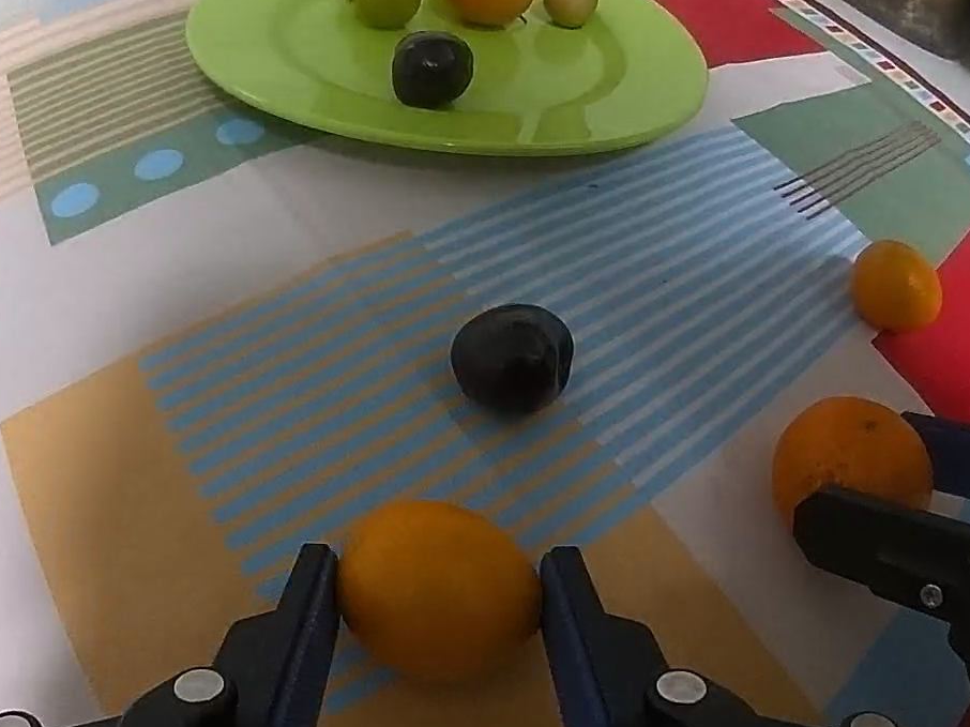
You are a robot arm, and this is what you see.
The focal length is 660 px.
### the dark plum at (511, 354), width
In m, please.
About 0.028 m

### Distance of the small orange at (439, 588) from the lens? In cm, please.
About 10.1 cm

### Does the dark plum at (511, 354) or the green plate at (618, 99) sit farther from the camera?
The green plate

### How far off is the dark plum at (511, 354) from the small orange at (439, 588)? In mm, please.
About 57 mm

